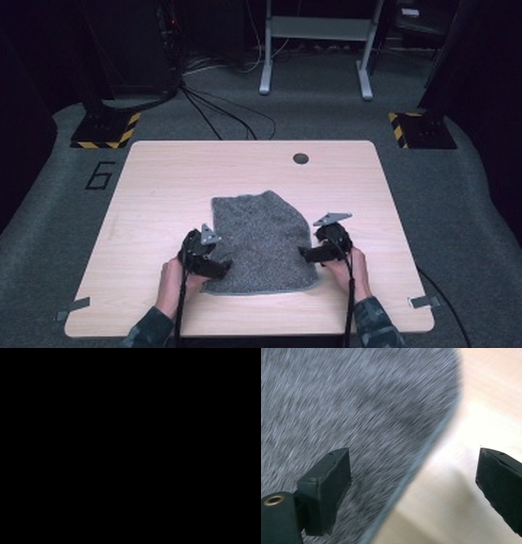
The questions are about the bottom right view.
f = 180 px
- Checking: how far is the towel at (x=327, y=401) from my camera right now?
- The towel at (x=327, y=401) sits 134 millimetres from the camera.
- What's the camera depth reading for the table at (x=511, y=397)?
- The camera sees the table at (x=511, y=397) at a depth of 130 millimetres.
- Which of the surface at (x=481, y=404) and the surface at (x=315, y=460) is at the greater distance from the camera?
- When the surface at (x=481, y=404) and the surface at (x=315, y=460) are compared by camera distance, the farther is the surface at (x=481, y=404).
- Determine whether the surface at (x=413, y=425) is located at a distance greater than 200 millimetres from the camera.
- no
- Distance of the surface at (x=422, y=519) from the lens?
- The surface at (x=422, y=519) has a depth from the camera of 102 millimetres.
